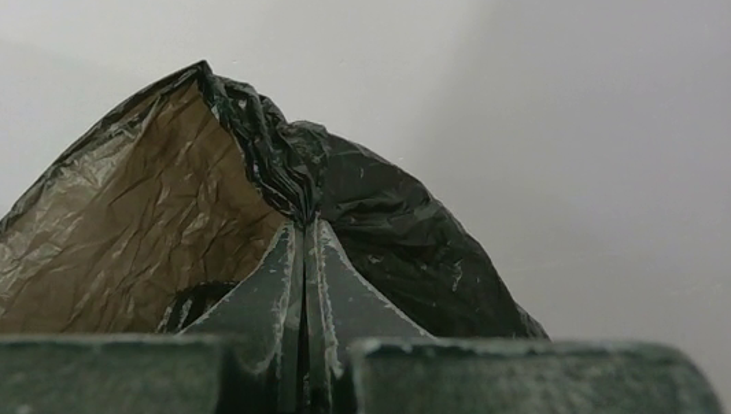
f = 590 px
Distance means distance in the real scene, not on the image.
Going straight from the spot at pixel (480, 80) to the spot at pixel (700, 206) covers 10 inches.
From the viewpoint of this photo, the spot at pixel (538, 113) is 24 inches away.
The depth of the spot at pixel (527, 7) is 22 inches.
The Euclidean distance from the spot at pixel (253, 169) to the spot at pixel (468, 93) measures 18 inches.
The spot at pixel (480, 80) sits 23 inches from the camera.
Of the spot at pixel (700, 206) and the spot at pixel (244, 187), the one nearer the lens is the spot at pixel (244, 187).
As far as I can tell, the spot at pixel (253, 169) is 6 inches from the camera.
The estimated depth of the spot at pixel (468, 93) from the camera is 23 inches.
